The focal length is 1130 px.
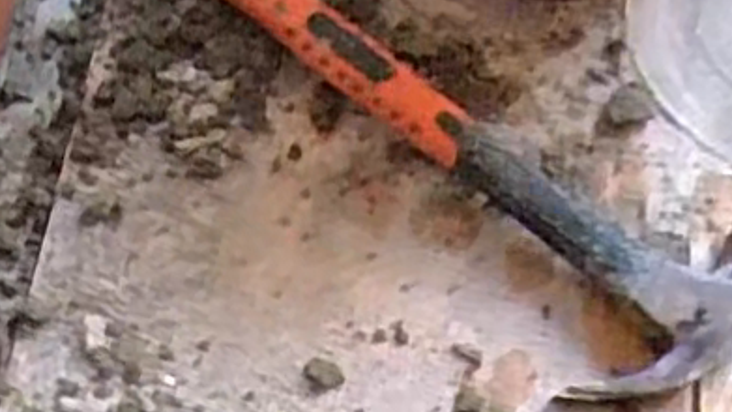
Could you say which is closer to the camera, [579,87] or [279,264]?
[279,264]

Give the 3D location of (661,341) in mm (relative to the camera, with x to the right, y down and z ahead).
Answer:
(131, 61, 524)

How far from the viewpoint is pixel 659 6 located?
0.60 metres

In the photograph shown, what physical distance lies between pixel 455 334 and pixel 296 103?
0.14 metres

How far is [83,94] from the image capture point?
0.54m

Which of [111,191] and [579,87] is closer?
[111,191]

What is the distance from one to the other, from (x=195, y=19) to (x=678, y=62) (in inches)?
9.57

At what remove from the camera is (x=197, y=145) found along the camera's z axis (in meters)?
0.53

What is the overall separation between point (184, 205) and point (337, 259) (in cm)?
7.6

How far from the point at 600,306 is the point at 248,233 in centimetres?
16.3

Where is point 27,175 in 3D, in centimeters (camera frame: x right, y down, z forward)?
(-16.3, -1.5, 53.2)

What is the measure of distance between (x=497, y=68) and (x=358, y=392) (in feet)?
0.60

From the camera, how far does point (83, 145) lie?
52.9 cm

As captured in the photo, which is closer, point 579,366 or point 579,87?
point 579,366

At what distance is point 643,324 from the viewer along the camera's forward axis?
1.714 ft

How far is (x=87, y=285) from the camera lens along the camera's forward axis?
0.51 m

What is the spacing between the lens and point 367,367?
0.51 metres

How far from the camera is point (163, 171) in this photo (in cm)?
53.1

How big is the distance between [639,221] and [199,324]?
214 mm

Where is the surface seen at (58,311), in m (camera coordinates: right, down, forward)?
(-0.138, 0.048, 0.498)

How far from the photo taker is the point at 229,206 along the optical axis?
527mm
